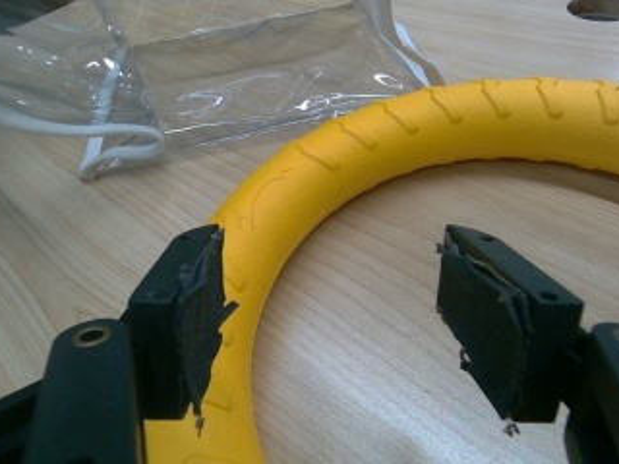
Identify the one closer to the camera: pixel (x=596, y=126) or pixel (x=391, y=76). -> Pixel (x=596, y=126).
Say which is more distant from the camera: pixel (x=306, y=118) or pixel (x=324, y=60). -> Pixel (x=324, y=60).
In three-dimensional space, how far apart are pixel (x=324, y=60) and pixel (x=324, y=109)? -> 2.6 inches.
In this picture, how far from the camera is pixel (x=324, y=109)? -> 11.4 inches.
